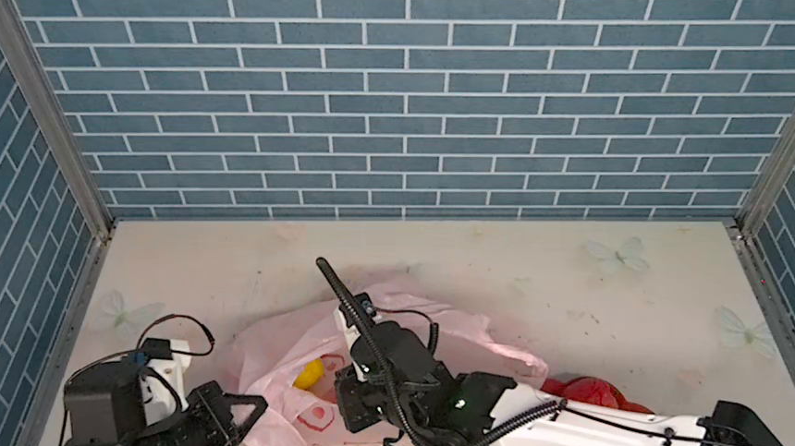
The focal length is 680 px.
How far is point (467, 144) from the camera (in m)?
1.14
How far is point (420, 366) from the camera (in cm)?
65.3
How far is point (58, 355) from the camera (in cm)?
111.0
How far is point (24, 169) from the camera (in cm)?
102.7
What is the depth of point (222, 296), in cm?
112.6
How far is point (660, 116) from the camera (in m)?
1.10
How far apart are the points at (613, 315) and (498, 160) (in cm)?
32.4
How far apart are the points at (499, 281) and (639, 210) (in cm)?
32.7
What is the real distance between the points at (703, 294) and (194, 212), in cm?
91.7
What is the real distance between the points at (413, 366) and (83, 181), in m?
0.80
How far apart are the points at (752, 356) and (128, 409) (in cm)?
92.4
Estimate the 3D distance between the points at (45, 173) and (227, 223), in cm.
30.3
